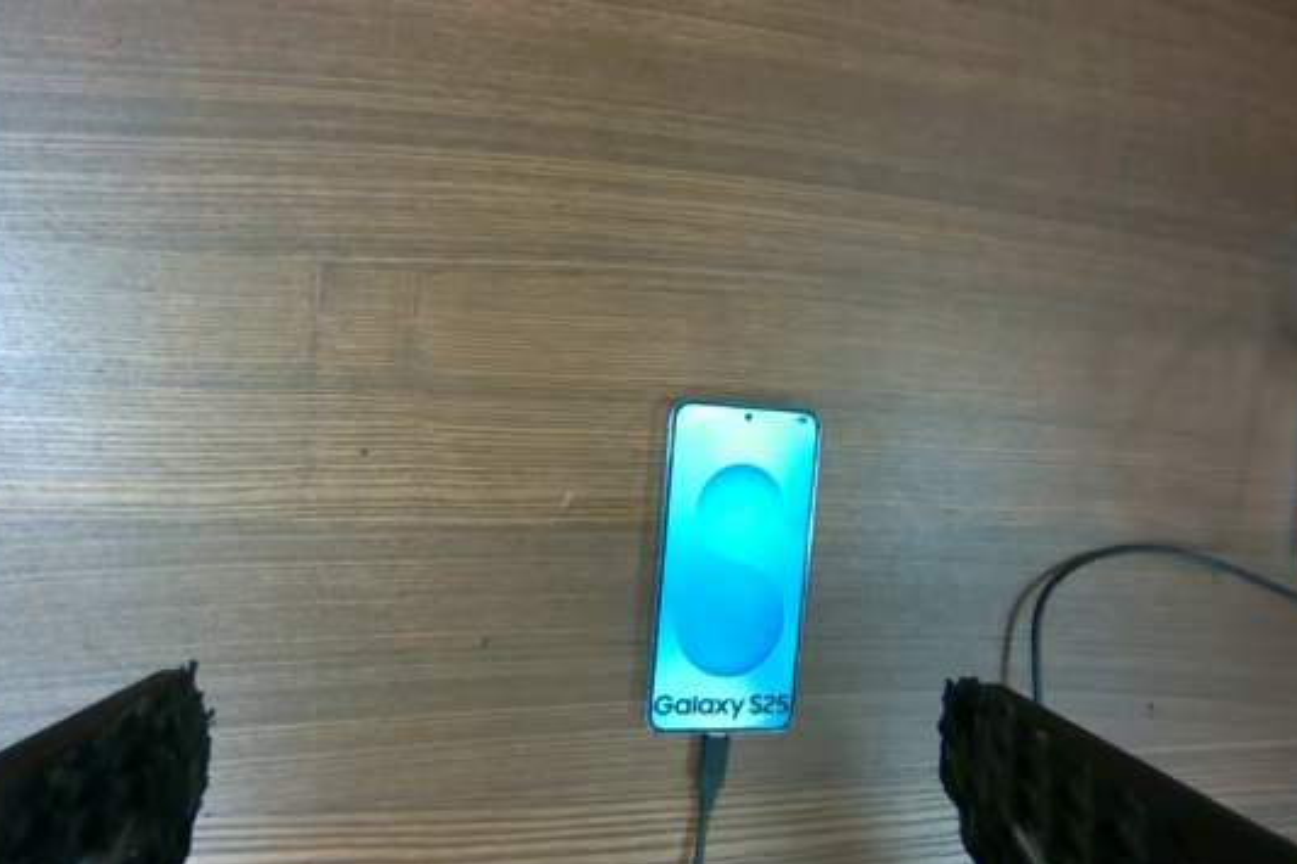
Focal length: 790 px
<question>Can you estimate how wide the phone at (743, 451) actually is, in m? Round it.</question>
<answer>0.07 m</answer>
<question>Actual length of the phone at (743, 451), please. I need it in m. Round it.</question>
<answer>0.14 m</answer>
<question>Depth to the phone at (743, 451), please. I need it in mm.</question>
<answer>347 mm</answer>
